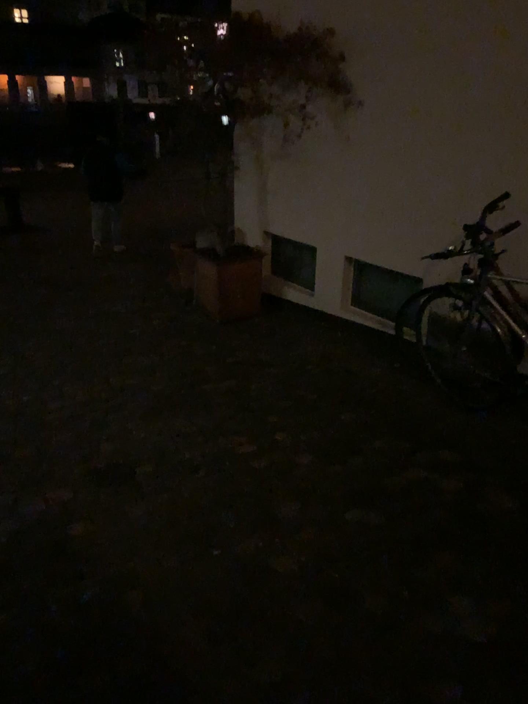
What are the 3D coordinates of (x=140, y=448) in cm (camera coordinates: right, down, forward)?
(-59, 50, 282)

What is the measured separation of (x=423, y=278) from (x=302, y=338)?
3.51 ft

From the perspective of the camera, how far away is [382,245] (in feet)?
13.4

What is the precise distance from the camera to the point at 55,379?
3709 mm

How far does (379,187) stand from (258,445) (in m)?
2.09

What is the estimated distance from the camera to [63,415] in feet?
10.5

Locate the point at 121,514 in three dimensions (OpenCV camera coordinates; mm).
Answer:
(-560, 672, 2303)

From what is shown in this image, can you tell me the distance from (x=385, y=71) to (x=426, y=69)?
343 millimetres

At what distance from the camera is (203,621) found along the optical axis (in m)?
1.76

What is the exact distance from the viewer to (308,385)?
3.60 metres

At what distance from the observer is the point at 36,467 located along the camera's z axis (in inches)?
105

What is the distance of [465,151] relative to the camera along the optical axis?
3332mm

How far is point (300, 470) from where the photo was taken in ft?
8.63

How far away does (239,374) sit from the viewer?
3777 mm

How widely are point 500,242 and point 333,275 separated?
1778 mm

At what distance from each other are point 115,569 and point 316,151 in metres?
3.45

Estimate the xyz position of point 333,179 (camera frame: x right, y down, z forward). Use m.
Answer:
(0.52, -1.24, 4.35)

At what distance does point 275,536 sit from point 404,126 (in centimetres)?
270
